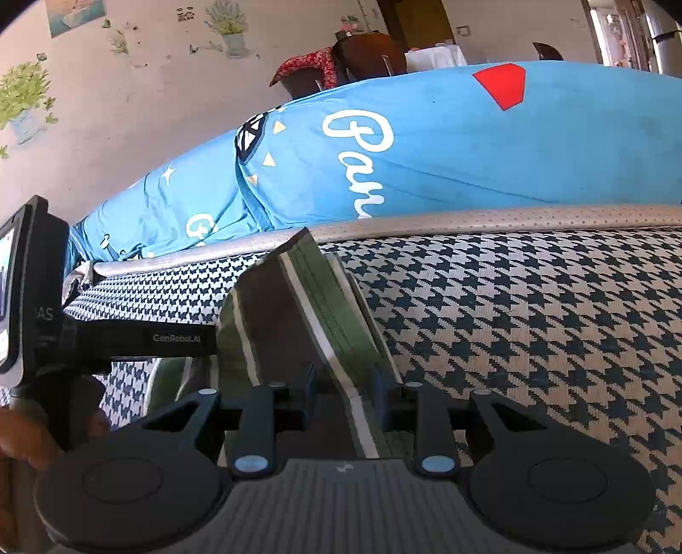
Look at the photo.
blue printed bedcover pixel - (469, 145)
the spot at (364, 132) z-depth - 325 mm.
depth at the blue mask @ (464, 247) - No blue mask visible.
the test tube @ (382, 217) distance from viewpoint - Can't see any test tube.
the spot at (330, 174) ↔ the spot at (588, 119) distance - 306 mm.
